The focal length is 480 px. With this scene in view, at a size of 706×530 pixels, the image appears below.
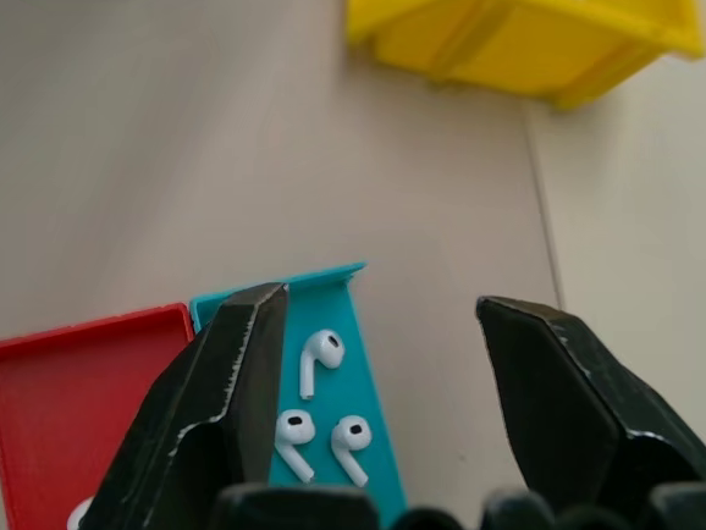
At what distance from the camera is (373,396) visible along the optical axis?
0.21m

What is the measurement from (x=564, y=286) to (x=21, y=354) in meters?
0.26

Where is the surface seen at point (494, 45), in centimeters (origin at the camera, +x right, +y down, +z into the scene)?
(6.8, -10.6, 23.3)

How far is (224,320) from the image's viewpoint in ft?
0.24

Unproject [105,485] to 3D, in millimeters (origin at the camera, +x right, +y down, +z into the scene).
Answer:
(-30, 26, 57)

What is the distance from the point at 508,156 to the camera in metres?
0.28

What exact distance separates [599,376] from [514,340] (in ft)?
0.07

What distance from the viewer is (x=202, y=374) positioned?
6.5cm

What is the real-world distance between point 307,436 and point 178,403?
0.14 meters

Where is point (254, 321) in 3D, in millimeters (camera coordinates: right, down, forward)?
(-15, 9, 74)

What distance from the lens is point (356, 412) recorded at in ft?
0.68

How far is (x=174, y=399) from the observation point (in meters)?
0.06

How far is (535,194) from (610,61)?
77 mm

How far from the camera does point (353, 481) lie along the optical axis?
20.1 centimetres

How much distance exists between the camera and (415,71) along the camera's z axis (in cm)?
26.6

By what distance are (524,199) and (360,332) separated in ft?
0.44

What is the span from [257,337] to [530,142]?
26.5 cm

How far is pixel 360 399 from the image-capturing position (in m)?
0.21
